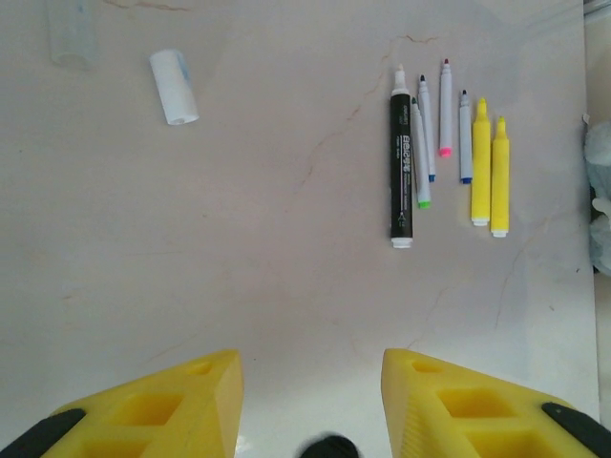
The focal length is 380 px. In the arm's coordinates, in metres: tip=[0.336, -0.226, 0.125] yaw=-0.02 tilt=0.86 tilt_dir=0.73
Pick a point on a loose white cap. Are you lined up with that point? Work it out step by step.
Loose white cap: pixel (174, 86)
Where the gripper would land, going straight down: (165, 320)
Gap right in the image ≈ -0.004 m
Gap up in the image ≈ 0.107 m
Image right, in the arm's axes = (cos(yaw), sin(yaw)) = (cos(-0.02), sin(-0.02)) = (1.000, -0.020)
Image up, in the arm's axes = (-sin(yaw), cos(yaw)) = (0.020, 1.000)
Move = gap right * image right + gap up * image up = -0.004 * (1.000, -0.020) + 0.107 * (0.020, 1.000) = (-0.002, 0.107) m
Goal = tip + move = (0.336, -0.226) + (-0.002, 0.107) = (0.334, -0.119) m
Distance to move = sqrt((-0.002)^2 + 0.107^2) = 0.107 m
Lined up (within 0.02 m)? 0.107 >= 0.02, so no
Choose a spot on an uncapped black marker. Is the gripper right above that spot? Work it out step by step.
Uncapped black marker: pixel (401, 167)
Where the gripper would land, going straight down: (165, 320)
Gap right in the image ≈ 0.159 m
Gap up in the image ≈ 0.093 m
Image right, in the arm's axes = (cos(yaw), sin(yaw)) = (cos(-0.02), sin(-0.02)) = (1.000, -0.020)
Image up, in the arm's axes = (-sin(yaw), cos(yaw)) = (0.020, 1.000)
Move = gap right * image right + gap up * image up = 0.159 * (1.000, -0.020) + 0.093 * (0.020, 1.000) = (0.161, 0.090) m
Goal = tip + move = (0.336, -0.226) + (0.161, 0.090) = (0.497, -0.136) m
Distance to move = sqrt(0.161^2 + 0.090^2) = 0.184 m
Lined up (within 0.02 m)? 0.184 >= 0.02, so no
